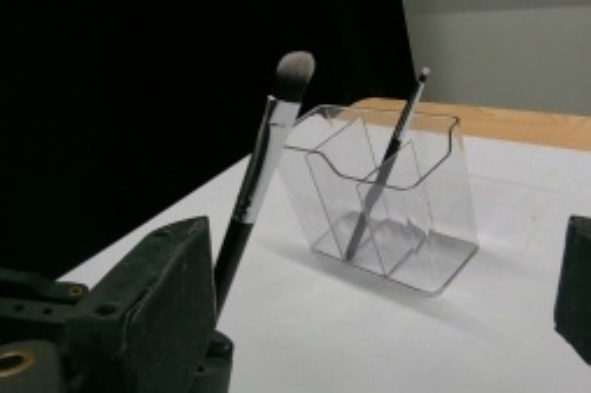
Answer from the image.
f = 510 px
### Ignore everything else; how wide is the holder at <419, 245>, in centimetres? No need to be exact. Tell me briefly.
About 13 cm.

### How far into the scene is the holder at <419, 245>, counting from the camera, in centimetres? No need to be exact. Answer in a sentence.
The camera is 31 cm from the holder at <419, 245>.

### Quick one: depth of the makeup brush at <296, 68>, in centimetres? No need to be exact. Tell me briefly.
Depth: 14 cm.

